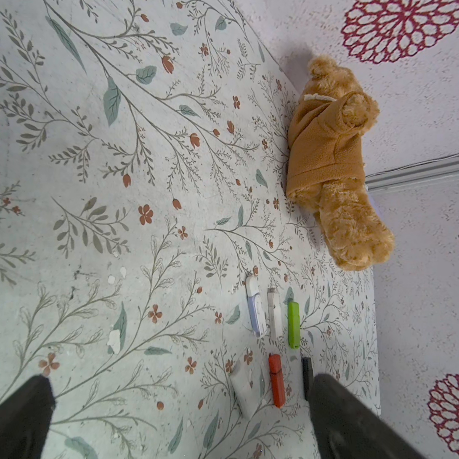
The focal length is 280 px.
Prompt: I need the approach-axis distance from the fingertips to the small white plastic cap. I need it in cm. Round it.
Response: 21 centimetres

Prompt: How far sideways must you move the gripper to be aligned with the small white plastic cap, in cm? Round it.
Response: 8 centimetres right

Prompt: Is the red drive at a distance of less than 67 centimetres from the tips of the gripper fingers? Answer yes or no.
Response: yes

